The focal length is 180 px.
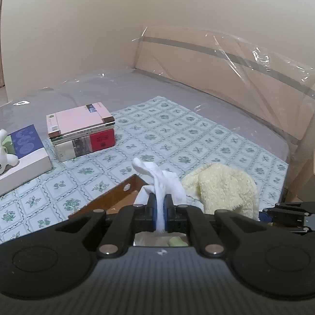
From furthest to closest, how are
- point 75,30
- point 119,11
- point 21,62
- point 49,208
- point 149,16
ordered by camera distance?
point 149,16, point 119,11, point 75,30, point 21,62, point 49,208

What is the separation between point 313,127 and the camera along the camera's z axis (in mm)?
821

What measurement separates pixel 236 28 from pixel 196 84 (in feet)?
1.79

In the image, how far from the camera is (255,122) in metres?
1.01

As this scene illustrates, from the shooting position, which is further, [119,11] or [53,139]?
[119,11]

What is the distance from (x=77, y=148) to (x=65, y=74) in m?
0.95

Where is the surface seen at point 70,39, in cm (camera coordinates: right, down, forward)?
(-66.0, -87.4, 102.4)

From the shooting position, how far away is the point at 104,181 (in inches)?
20.74

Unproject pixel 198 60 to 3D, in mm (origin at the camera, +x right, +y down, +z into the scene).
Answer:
(304, -726, 1195)

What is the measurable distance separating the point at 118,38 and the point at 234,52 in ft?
3.21

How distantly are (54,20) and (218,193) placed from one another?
1.43 meters

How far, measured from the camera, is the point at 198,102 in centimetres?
109.1

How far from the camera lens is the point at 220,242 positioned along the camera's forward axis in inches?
2.46

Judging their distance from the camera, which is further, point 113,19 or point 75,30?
point 113,19

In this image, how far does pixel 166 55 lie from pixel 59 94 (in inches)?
35.79

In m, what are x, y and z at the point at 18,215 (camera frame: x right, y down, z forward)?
(-0.391, 0.166, 0.380)

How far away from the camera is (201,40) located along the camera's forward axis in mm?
1112

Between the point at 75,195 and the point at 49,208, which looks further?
the point at 75,195

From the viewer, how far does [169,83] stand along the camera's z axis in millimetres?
1335

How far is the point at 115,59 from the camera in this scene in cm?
142.4

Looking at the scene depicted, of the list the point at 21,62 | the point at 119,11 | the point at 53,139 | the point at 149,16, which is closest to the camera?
the point at 53,139

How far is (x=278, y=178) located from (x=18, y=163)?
0.96m

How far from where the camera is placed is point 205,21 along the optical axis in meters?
1.03
